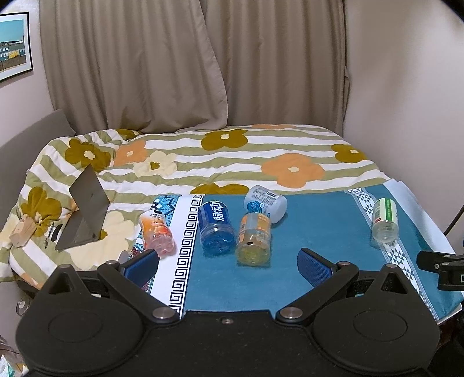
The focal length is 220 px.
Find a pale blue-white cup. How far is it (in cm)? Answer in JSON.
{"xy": [265, 203], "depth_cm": 42.1}
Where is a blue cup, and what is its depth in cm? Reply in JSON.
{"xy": [216, 228], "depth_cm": 36.6}
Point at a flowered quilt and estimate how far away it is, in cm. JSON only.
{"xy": [232, 157], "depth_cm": 104.6}
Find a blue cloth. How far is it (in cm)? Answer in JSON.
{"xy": [319, 232], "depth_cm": 41.7}
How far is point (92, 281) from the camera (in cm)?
8.2
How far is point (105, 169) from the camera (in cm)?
108.3
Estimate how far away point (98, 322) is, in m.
0.049
